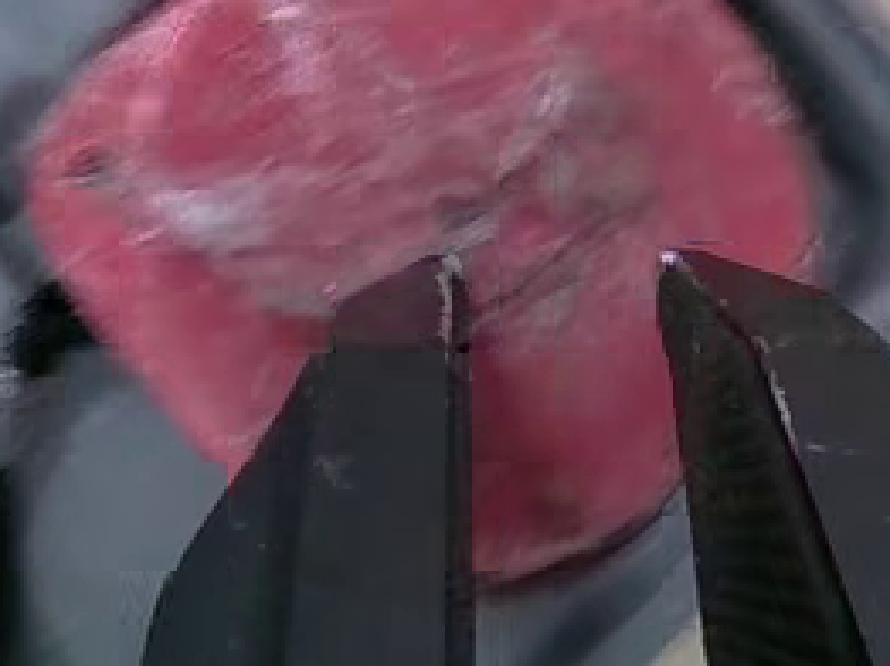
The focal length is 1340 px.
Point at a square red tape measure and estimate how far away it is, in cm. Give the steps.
Pixel: (382, 103)
Opposite edges: (192, 438), (718, 2)
Size in pixels = sqrt((718 - 192)**2 + (438 - 2)**2) = 683 px
Real size ~ 5.3 cm
Depth = focal length * real size / size in pixels = 1340 * 5.3 / 683 = 10.4 cm
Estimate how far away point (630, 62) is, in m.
0.105
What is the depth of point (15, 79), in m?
0.114
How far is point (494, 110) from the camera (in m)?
0.105
